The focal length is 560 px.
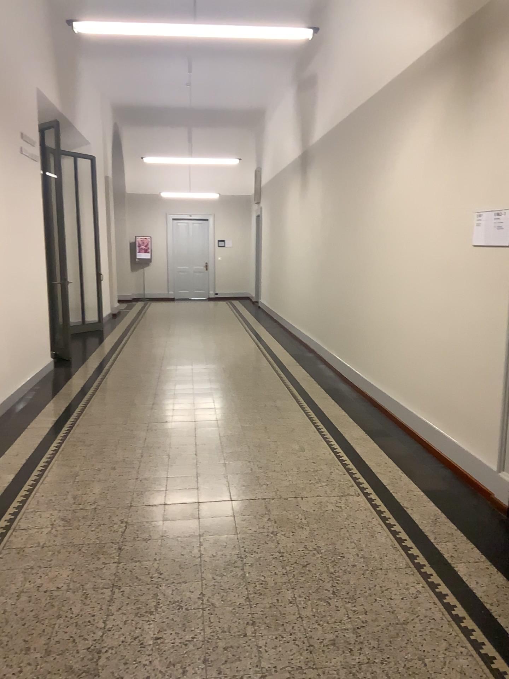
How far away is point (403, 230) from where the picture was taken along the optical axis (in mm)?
4824

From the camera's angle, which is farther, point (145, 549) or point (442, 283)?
point (442, 283)

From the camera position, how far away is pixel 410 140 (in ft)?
15.2

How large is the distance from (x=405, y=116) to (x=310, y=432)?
2753mm

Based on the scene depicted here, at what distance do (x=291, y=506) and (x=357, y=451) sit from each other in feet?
3.45

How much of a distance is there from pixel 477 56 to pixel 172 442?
339 cm

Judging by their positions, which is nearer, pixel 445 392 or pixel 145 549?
pixel 145 549

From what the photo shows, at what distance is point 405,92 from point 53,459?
158 inches

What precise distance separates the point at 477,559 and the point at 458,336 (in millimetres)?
1554

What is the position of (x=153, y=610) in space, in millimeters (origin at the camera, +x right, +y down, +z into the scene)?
(-418, 1166, 2367)

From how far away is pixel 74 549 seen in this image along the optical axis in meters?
2.84

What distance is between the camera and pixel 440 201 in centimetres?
409

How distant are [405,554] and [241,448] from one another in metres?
1.70

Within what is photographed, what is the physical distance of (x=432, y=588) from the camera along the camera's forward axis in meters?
2.52

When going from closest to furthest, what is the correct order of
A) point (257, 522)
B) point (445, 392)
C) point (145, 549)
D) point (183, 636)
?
point (183, 636) → point (145, 549) → point (257, 522) → point (445, 392)

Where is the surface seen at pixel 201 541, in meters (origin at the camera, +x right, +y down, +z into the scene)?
(-0.27, 1.08, 2.93)

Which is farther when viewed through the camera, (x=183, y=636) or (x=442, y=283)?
(x=442, y=283)

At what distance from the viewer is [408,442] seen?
14.4 feet

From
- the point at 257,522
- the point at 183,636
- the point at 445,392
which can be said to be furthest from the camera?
the point at 445,392

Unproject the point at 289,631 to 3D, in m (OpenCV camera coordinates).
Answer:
(0.14, 1.19, 2.24)

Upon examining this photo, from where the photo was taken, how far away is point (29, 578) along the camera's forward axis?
8.49 feet

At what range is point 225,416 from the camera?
196 inches

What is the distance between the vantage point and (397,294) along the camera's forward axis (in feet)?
16.2
